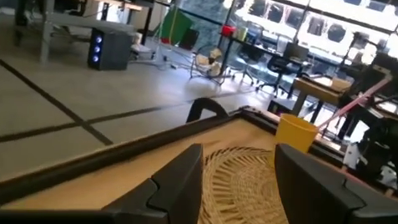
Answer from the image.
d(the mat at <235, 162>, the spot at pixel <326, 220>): 48.1 cm
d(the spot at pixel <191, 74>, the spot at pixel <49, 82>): 239.1 cm
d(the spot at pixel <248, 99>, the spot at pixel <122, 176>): 399.4 cm
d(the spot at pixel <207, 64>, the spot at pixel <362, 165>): 425.2 cm
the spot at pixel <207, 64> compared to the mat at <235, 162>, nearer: The mat at <235, 162>
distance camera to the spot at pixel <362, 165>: 64.0 cm
